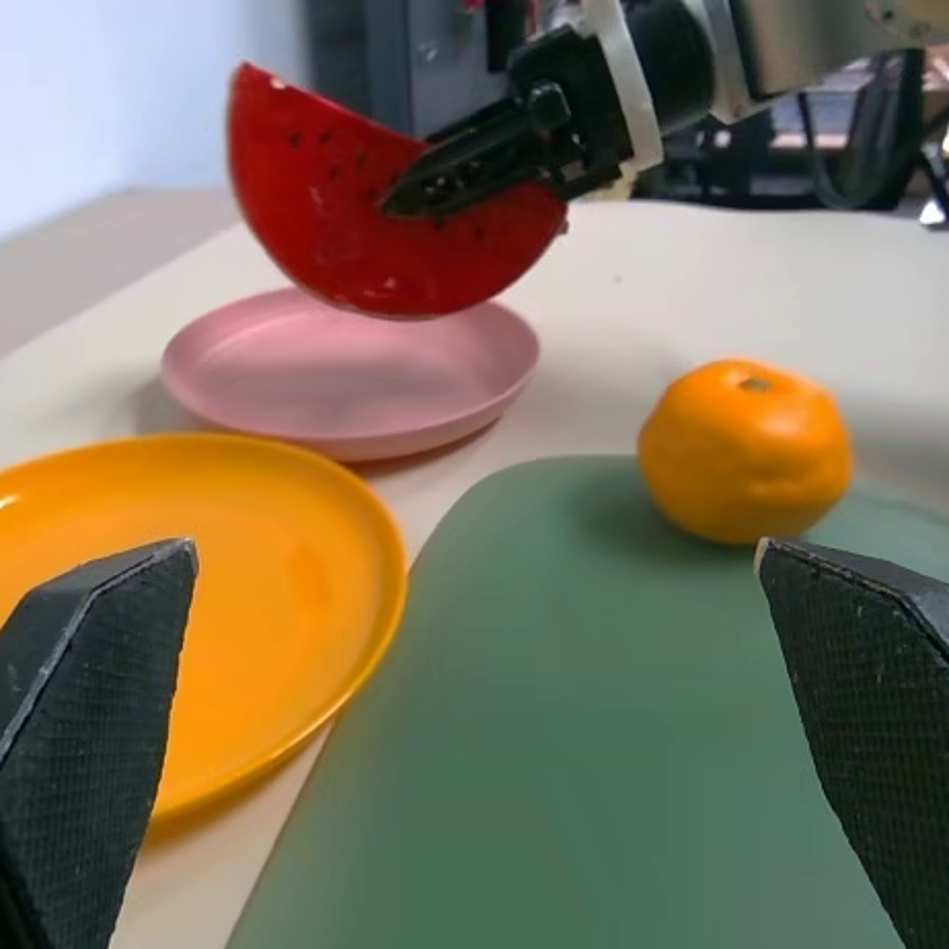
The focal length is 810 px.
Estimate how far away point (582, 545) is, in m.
0.305
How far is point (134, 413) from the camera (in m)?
0.419
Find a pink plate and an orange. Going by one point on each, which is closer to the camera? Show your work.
Pink plate: pixel (356, 389), depth: about 41.6 cm
Orange: pixel (744, 446), depth: about 27.7 cm
Compare the depths: 27.7 < 41.6
Closer: orange
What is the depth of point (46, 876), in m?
0.063
